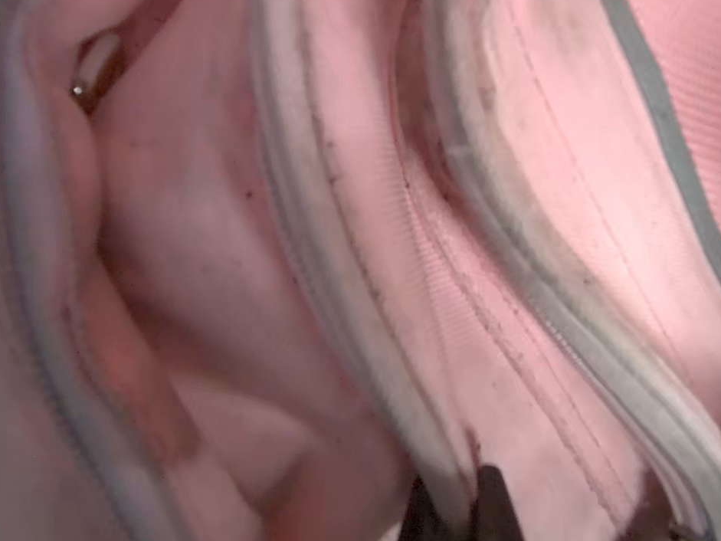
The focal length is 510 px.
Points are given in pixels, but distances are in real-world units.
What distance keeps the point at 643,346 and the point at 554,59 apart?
5.4cm

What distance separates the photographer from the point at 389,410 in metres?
0.086

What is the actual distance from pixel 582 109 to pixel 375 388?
5.5cm

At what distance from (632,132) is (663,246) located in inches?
0.95

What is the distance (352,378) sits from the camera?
0.285ft

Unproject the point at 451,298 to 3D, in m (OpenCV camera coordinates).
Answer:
(0.016, 0.004, 0.090)

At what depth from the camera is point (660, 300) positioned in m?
0.101

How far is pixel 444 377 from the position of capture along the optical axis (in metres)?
0.089

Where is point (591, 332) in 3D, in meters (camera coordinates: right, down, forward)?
(0.043, 0.011, 0.091)

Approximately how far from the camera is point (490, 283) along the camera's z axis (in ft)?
0.297

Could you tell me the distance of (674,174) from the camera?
0.312 ft

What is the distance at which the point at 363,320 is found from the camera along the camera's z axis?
0.082 meters

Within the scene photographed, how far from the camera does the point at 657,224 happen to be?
9.5cm

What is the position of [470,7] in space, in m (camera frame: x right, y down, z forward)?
(0.015, -0.035, 0.068)

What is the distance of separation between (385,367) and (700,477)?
0.242 ft

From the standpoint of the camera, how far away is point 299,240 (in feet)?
0.264
